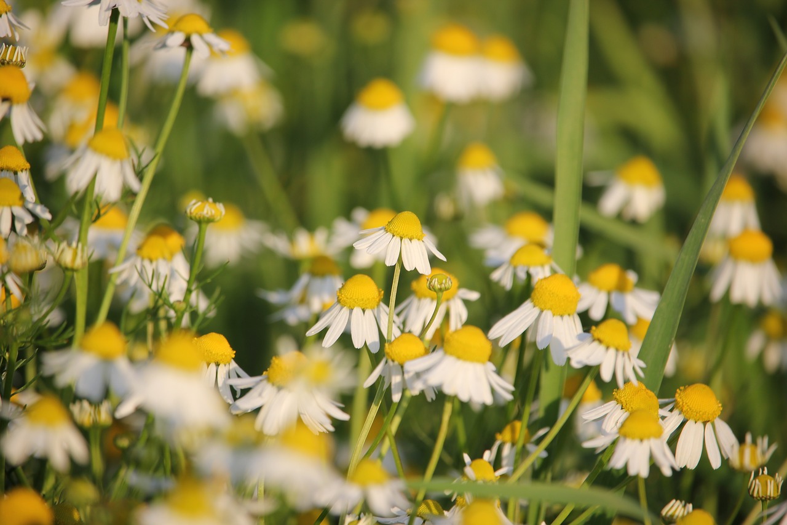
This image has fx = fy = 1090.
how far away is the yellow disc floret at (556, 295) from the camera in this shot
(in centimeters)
About 19.7 cm
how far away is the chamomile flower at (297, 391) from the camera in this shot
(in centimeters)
About 17.2 cm
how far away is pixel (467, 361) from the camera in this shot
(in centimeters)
About 18.1 cm
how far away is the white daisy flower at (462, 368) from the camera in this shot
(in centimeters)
About 18.0 cm
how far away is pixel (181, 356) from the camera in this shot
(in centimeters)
About 15.3 cm
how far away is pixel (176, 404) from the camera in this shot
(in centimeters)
About 15.1 cm
